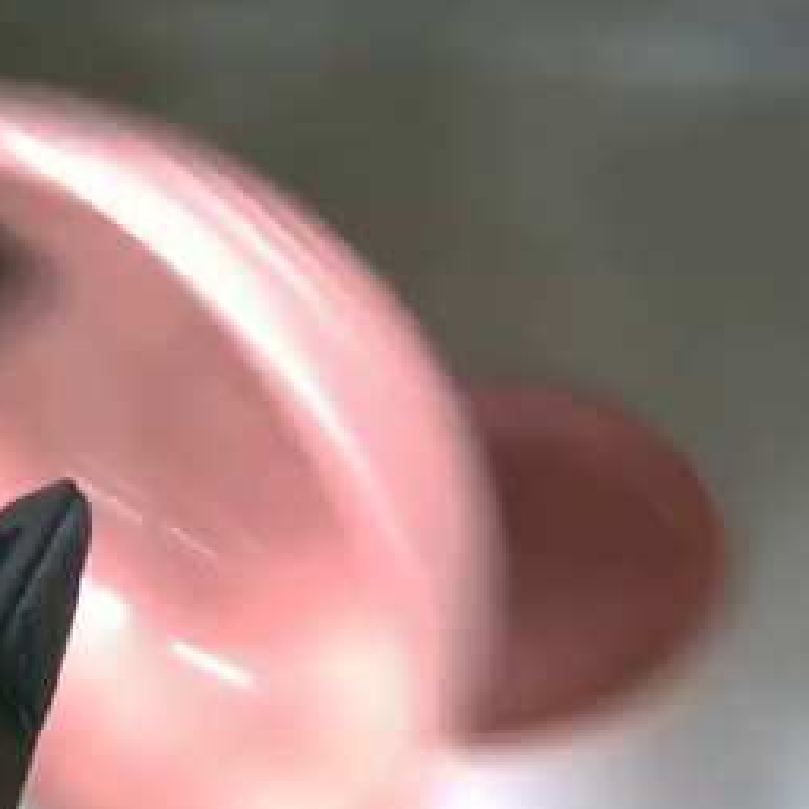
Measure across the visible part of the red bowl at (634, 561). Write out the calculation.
Physical size ≈ 7.7 cm
Opposite edges: (508, 563), (726, 561)
Size in pixels = √((726 - 508)² + (563 - 561)²) = 218 px
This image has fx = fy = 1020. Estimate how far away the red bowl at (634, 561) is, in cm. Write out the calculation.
Depth = focal length · physical size / size in pixels = 1020 · 7.7 / 218 = 36.0 cm
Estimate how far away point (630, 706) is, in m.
0.331
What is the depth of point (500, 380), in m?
0.424
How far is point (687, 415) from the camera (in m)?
0.402
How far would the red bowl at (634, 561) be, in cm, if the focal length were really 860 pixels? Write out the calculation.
Depth = focal length · physical size / size in pixels = 860 · 7.7 / 218 = 30.4 cm
